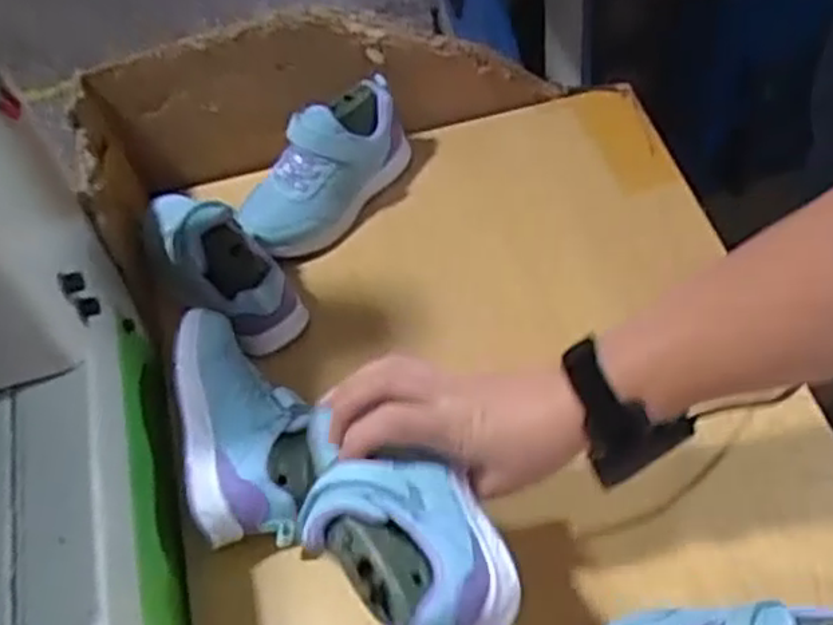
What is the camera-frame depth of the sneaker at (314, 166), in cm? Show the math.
Opposite edges: (387, 81), (247, 232)
Physical span across the view ≈ 17.6 cm
Span in pixels = √((387 - 247)² + (232 - 81)²) = 206 px
Focal length ≈ 870 px
Depth = focal length × physical span / span in pixels = 870 × 17.6 / 206 = 74.3 cm
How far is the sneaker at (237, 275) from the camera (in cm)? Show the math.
Opposite edges: (159, 196), (284, 347)
Physical span across the view ≈ 15.8 cm
Span in pixels = √((284 - 159)² + (347 - 196)²) = 196 px
Depth = focal length × physical span / span in pixels = 870 × 15.8 / 196 = 70.1 cm
